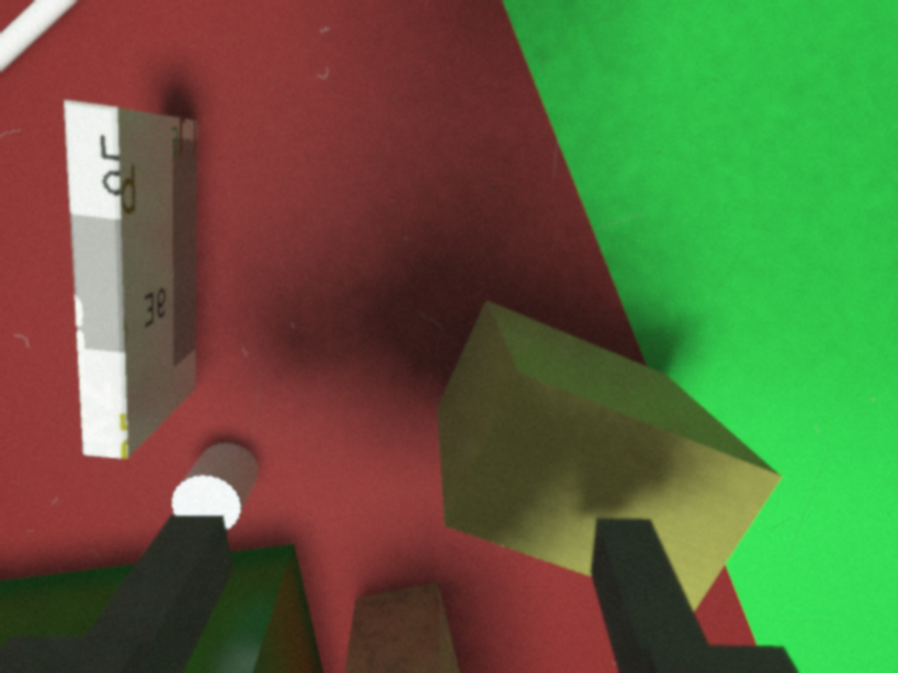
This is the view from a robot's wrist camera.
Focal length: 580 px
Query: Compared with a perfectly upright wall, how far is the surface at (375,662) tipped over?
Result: 0°
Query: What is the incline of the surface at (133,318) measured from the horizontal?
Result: 90°
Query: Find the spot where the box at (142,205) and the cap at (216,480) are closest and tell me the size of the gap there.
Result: 2 centimeters
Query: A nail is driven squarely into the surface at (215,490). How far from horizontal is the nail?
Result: 90°
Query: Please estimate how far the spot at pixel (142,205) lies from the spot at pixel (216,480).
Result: 9 centimeters
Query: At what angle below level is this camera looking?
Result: 73°
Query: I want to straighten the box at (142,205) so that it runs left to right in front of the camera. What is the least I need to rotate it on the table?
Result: 83°
